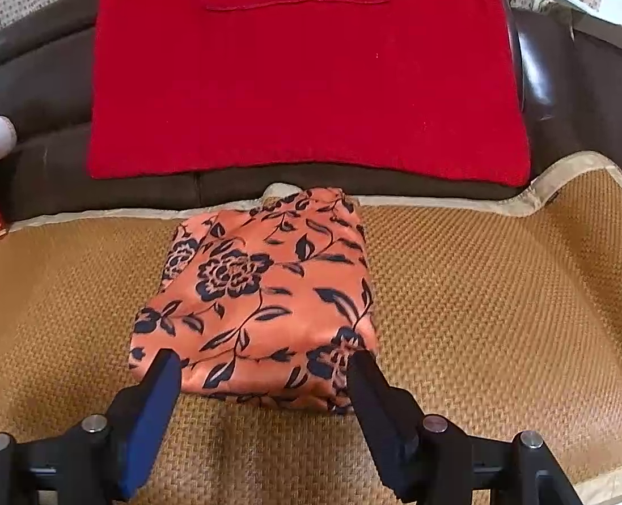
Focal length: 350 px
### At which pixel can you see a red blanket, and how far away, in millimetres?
(304, 61), 554 millimeters

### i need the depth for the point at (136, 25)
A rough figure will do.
The point at (136, 25) appears at a camera distance of 526 millimeters.

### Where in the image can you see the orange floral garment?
(259, 293)

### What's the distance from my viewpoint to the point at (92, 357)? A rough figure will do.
In camera coordinates, the point at (92, 357) has a depth of 337 millimeters.

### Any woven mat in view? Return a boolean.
true

